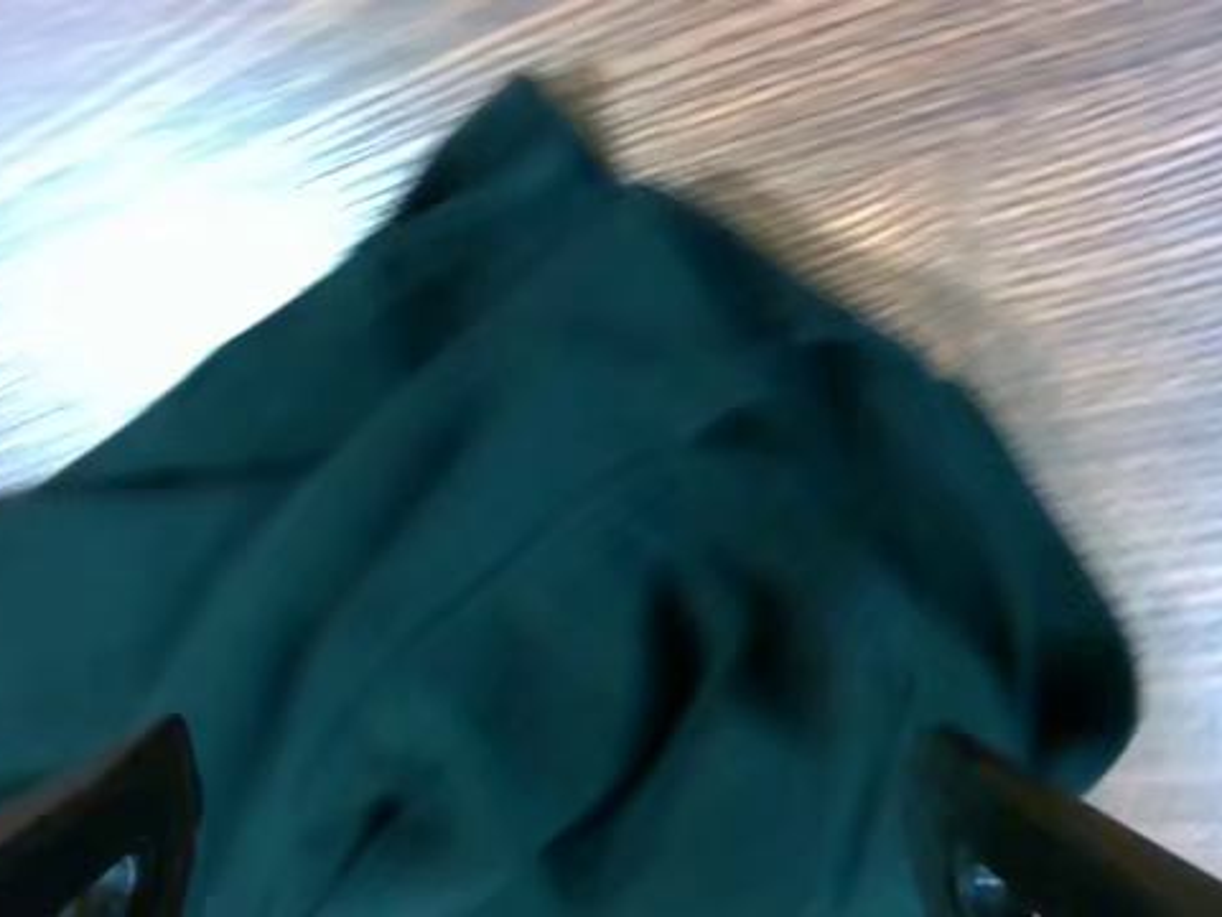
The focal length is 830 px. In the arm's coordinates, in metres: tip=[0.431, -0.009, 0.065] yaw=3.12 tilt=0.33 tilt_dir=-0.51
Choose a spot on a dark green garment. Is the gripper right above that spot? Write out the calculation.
Dark green garment: at (558, 551)
Going straight down, the gripper lands at: (663, 557)
Offset right in the image ≈ -0.020 m
Offset up in the image ≈ -0.001 m
Image right, in the arm's axes = (cos(yaw), sin(yaw)) = (cos(3.12), sin(3.12)) = (-1.000, 0.022)
Image up, in the arm's axes = (-sin(yaw), cos(yaw)) = (-0.022, -1.000)
Move = offset right × image right + offset up × image up = -0.020 × (-1.000, 0.022) + (-0.001) × (-0.022, -1.000) = (0.020, 0.001) m
Target = tip + move = (0.431, -0.009) + (0.020, 0.001) = (0.451, -0.008) m
Distance to move = √(0.020² + 0.001²) = 0.02002 m
Lined up (within 0.02 m)? 0.02002 ≥ 0.02, so no
